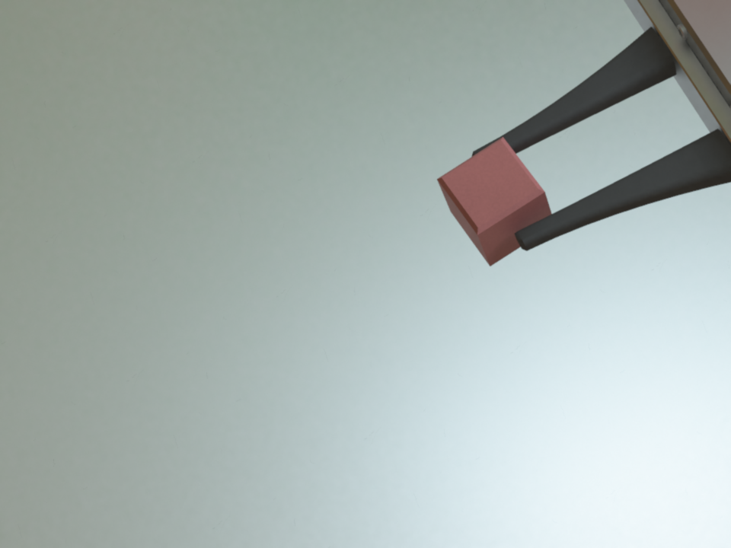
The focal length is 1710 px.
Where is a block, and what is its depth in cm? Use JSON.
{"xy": [494, 199], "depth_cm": 52.4}
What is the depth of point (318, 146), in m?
1.66
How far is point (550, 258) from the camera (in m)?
1.63
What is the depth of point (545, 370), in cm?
159.2
